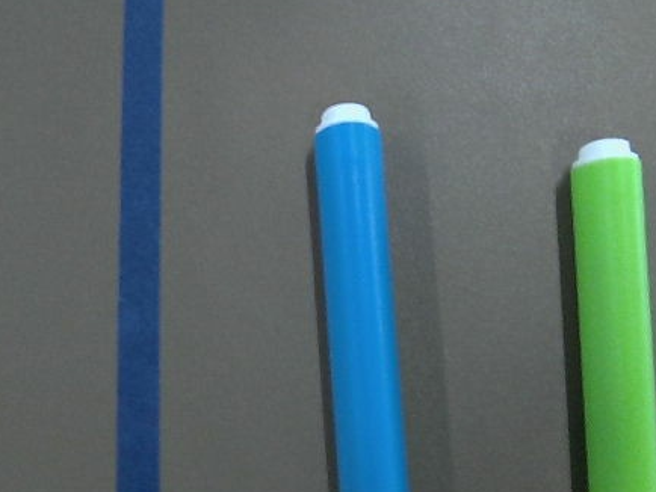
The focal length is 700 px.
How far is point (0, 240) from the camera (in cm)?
17.1
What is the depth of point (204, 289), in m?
0.169
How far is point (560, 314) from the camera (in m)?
0.166
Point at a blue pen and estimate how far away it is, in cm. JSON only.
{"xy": [363, 350], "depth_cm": 15.3}
